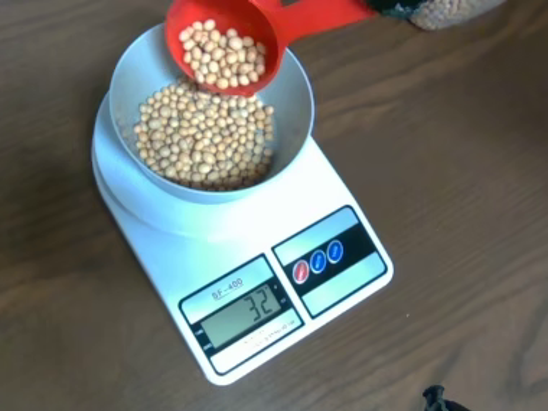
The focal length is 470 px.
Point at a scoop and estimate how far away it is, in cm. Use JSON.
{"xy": [276, 23], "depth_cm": 22.6}
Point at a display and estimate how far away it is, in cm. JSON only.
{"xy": [254, 309], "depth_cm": 31.0}
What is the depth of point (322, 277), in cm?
32.0
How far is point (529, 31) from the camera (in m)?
0.419
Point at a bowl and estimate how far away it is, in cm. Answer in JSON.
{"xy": [147, 71], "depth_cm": 29.6}
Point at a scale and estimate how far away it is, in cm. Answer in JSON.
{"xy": [263, 261], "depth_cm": 31.5}
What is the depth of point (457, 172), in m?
0.373
